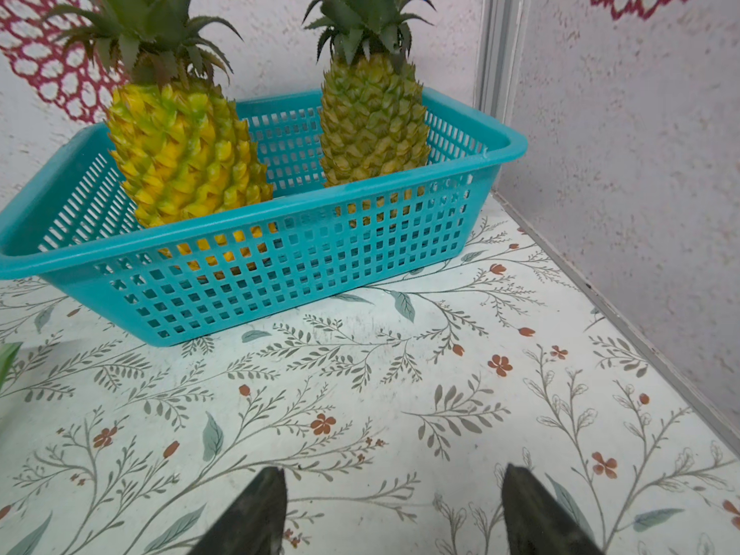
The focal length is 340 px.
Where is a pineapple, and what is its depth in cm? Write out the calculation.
Position in the image: (374, 111)
Edges: (323, 93), (421, 89)
Size in pixels = √((421 − 323)² + (93 − 89)²) = 98 px
True size ≈ 8.7 cm
Distance = focal length × true size ÷ size in pixels = 340 × 8.7 ÷ 98 = 30.2 cm
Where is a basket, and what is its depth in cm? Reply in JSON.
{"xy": [192, 278], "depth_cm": 22.3}
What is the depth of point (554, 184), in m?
0.399
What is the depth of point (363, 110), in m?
0.289
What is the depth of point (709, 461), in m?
0.190
